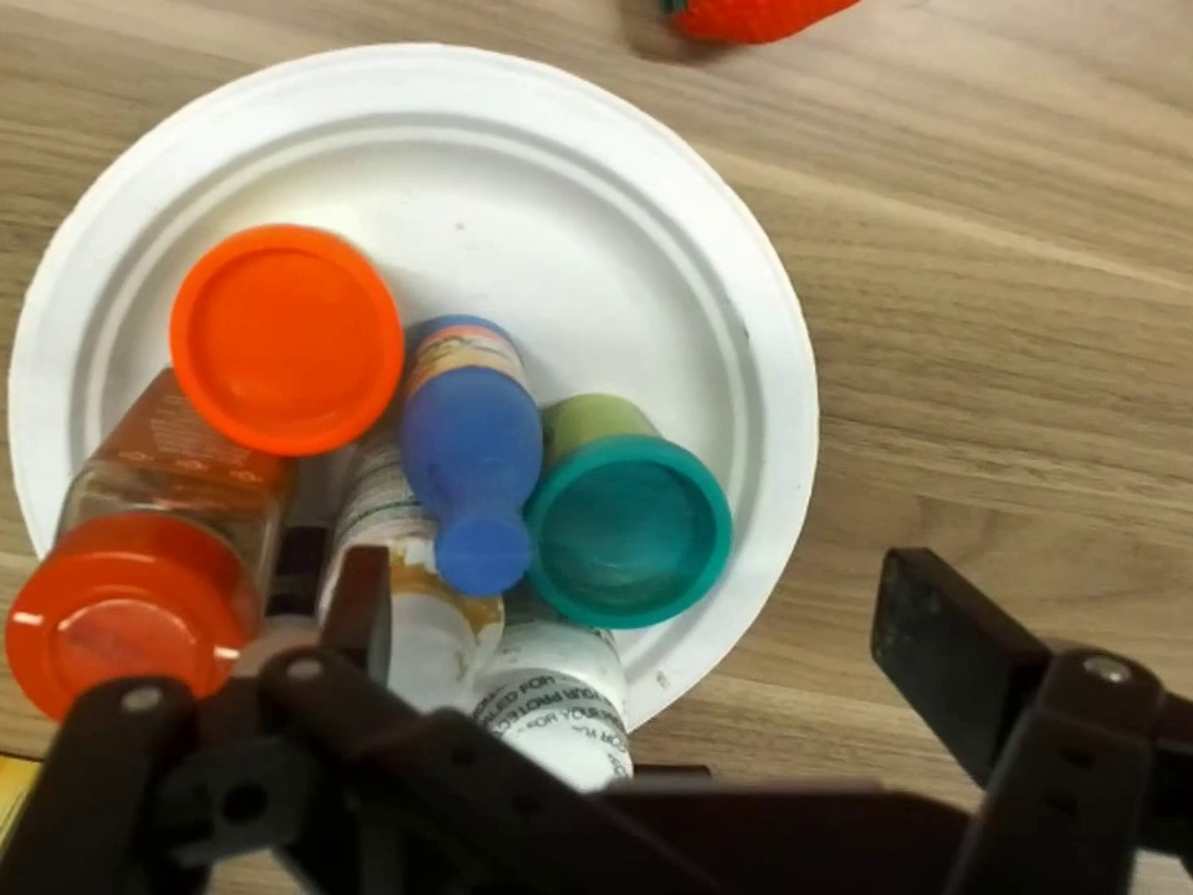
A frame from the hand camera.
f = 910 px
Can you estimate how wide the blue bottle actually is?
31 millimeters
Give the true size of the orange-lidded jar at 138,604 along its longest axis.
65 millimeters
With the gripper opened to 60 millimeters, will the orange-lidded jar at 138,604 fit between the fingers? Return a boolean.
true
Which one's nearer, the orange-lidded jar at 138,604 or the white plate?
the orange-lidded jar
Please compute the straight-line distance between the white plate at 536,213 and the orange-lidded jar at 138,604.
143 millimeters
